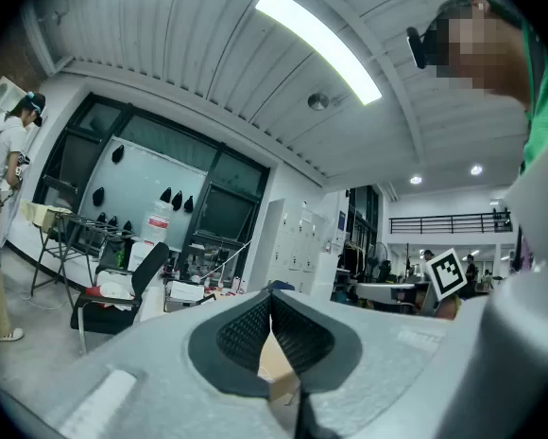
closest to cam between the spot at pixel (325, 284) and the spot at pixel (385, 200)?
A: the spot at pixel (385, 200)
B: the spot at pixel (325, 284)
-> B: the spot at pixel (325, 284)
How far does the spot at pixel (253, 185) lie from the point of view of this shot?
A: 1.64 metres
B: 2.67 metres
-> B: 2.67 metres
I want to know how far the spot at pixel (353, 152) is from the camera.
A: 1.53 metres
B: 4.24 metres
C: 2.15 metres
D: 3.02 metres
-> C: 2.15 metres
